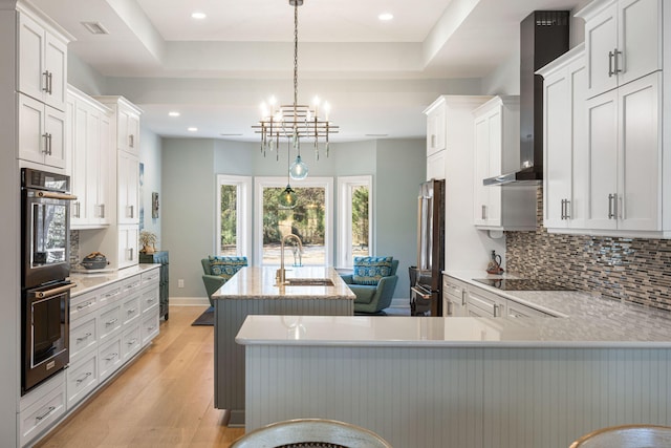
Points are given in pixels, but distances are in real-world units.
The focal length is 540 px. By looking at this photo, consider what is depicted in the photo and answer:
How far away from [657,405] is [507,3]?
277 cm

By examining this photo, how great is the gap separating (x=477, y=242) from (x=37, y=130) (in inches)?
150

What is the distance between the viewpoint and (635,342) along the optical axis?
6.72 ft

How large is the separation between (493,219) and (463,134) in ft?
3.10

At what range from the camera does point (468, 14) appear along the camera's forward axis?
12.9 feet

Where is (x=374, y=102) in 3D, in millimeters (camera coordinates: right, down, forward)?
(407, -1260, 5590)

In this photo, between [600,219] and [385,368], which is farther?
[600,219]

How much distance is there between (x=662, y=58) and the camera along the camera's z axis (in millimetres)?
2385

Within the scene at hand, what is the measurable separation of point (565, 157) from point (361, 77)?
267 cm

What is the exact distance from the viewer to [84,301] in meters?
3.87

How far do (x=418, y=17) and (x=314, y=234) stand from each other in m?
5.34

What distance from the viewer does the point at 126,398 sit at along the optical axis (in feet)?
13.6

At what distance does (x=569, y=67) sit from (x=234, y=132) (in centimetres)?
569

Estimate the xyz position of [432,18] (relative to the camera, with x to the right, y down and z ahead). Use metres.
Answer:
(0.84, -1.79, 4.69)

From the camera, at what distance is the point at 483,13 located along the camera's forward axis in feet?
12.8

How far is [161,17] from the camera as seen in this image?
15.3 ft

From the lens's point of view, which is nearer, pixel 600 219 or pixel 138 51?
pixel 600 219

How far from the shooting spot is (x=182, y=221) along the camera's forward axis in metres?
8.73

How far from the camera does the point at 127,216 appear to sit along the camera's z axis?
5.46 metres

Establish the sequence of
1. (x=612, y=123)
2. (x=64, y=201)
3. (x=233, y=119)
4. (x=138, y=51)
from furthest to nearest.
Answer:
1. (x=233, y=119)
2. (x=138, y=51)
3. (x=64, y=201)
4. (x=612, y=123)

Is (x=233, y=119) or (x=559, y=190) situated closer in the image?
(x=559, y=190)

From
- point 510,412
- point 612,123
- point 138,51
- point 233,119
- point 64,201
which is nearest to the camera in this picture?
point 510,412

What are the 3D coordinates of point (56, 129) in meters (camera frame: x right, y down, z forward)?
(-1.72, -0.58, 3.33)
